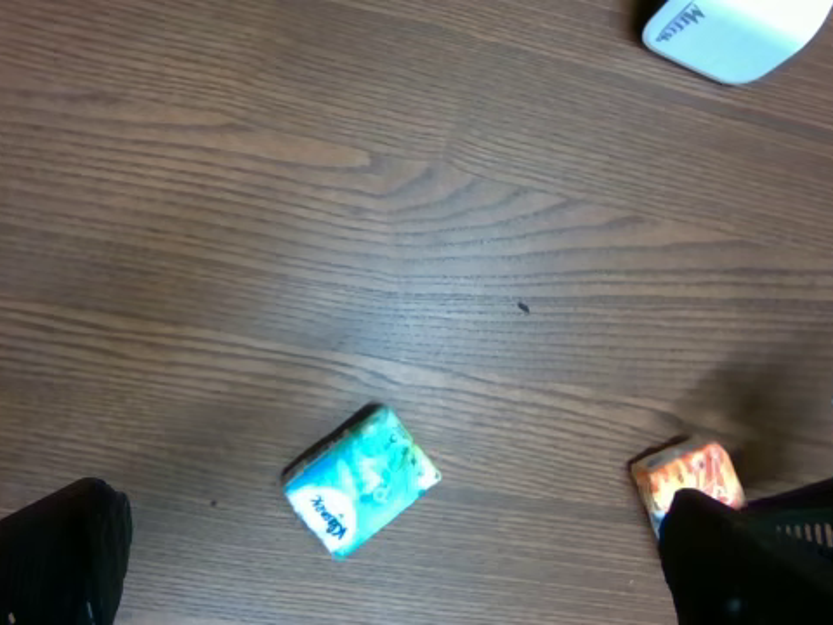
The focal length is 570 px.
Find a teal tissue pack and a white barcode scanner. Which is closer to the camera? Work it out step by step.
Teal tissue pack: at (365, 474), depth ≈ 31.0 cm
White barcode scanner: at (728, 37), depth ≈ 34.3 cm
Comparison: 31.0 < 34.3
Closer to the camera: teal tissue pack
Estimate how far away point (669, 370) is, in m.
0.373
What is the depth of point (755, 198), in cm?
38.8
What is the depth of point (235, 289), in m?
0.328
